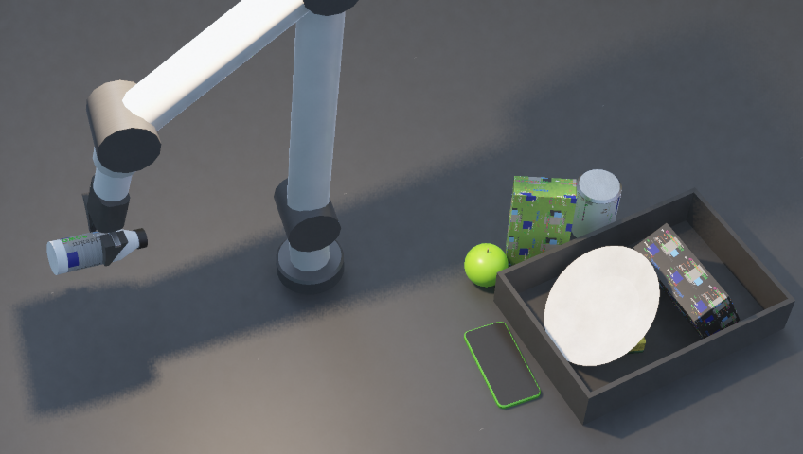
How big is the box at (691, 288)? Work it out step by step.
Actual span ≈ 18.1 cm
Edges: (649, 236), (723, 327)
Span in pixels = √((723 − 649)² + (327 − 236)²) = 117 px
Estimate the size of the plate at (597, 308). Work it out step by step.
Actual span ≈ 19.4 cm
Edges: (553, 341), (653, 268)
Span in pixels = √((653 − 553)² + (341 − 268)²) = 124 px
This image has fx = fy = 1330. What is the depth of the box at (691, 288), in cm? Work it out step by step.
Depth = focal length × actual span ÷ span in pixels = 1330 × 18.1 ÷ 117 = 205.8 cm
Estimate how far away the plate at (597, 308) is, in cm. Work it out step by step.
Depth = focal length × actual span ÷ span in pixels = 1330 × 19.4 ÷ 124 = 208.1 cm
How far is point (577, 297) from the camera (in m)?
2.110
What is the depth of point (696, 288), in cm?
202.0
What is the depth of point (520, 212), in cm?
207.7
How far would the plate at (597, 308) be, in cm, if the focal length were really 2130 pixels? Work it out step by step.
Depth = focal length × actual span ÷ span in pixels = 2130 × 19.4 ÷ 124 = 333.2 cm
